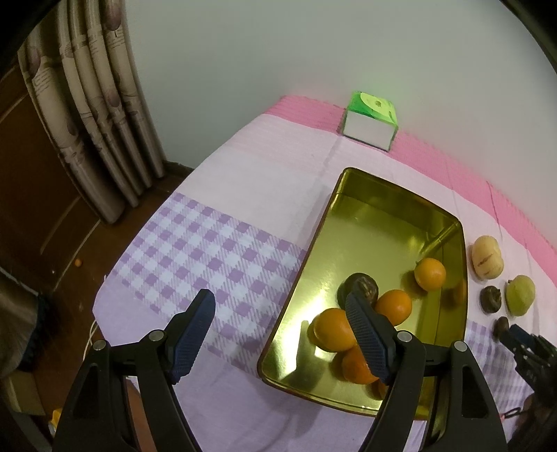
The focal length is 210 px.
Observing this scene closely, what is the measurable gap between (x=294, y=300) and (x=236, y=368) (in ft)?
0.272

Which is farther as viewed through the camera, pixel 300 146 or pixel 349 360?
pixel 300 146

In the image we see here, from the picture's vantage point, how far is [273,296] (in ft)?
0.637

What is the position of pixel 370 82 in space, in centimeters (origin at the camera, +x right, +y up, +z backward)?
(19.3, 32.0, -33.6)

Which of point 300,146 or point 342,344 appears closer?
point 342,344

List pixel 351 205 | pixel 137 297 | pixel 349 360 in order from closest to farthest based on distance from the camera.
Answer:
pixel 349 360 → pixel 137 297 → pixel 351 205

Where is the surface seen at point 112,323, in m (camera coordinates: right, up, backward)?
(-0.177, -0.094, -0.162)

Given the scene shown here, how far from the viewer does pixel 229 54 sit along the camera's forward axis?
39.2 cm

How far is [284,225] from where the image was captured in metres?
0.236

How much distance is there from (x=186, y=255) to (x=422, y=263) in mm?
252

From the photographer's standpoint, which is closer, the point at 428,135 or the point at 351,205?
the point at 351,205

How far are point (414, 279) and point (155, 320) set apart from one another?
0.278m

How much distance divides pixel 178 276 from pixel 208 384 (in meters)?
0.111

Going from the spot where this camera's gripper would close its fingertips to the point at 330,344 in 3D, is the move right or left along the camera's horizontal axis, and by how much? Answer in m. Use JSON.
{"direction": "right", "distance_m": 0.041}

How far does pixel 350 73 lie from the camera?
33.9 centimetres

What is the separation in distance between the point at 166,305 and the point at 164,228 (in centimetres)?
9.3

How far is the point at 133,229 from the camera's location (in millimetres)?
811

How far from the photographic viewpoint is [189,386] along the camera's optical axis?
0.471 ft

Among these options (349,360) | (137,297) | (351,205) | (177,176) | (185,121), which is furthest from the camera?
(177,176)

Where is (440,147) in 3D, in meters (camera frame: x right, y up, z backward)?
(0.372, 0.201, -0.361)

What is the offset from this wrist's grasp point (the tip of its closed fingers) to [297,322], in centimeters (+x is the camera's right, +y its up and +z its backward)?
(1.6, -4.4, -5.0)

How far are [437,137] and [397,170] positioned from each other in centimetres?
20.0

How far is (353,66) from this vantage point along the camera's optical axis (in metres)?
0.323

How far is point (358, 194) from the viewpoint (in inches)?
9.90

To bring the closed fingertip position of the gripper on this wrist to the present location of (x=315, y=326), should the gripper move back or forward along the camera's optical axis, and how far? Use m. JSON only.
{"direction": "forward", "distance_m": 0.033}

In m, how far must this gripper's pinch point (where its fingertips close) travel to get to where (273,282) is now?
0.071

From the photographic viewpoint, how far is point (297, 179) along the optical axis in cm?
27.6
